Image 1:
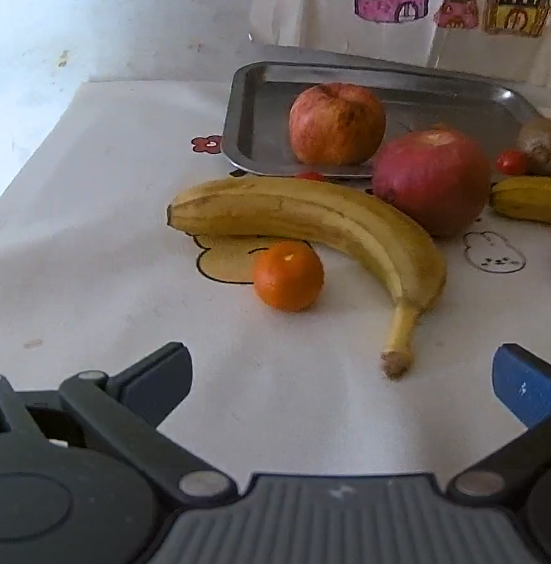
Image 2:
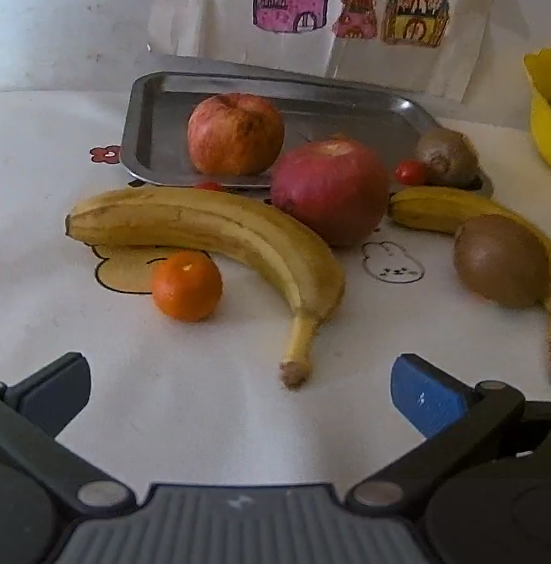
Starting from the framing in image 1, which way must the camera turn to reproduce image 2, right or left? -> Right.
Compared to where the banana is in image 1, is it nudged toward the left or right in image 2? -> Left.
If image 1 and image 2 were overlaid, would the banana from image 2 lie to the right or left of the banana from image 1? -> Left.
